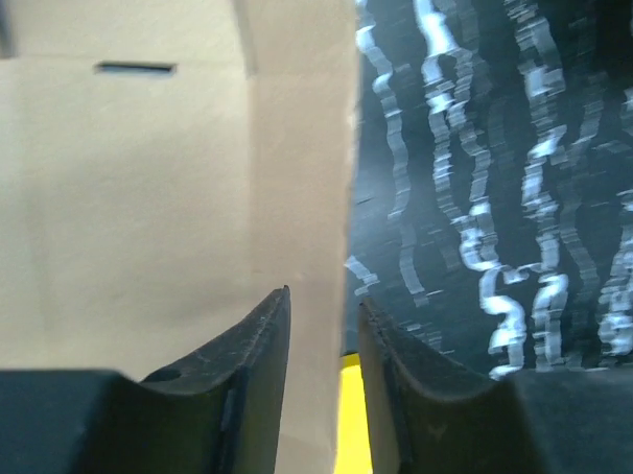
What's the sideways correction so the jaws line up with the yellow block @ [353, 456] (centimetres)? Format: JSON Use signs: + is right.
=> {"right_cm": 1.9}
